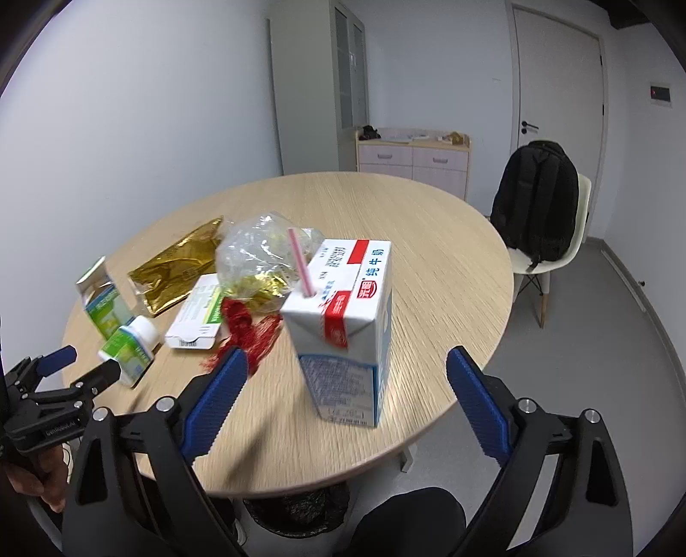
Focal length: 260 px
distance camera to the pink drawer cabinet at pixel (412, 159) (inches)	63.4
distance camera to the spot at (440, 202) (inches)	19.5
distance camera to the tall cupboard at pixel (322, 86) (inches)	45.2
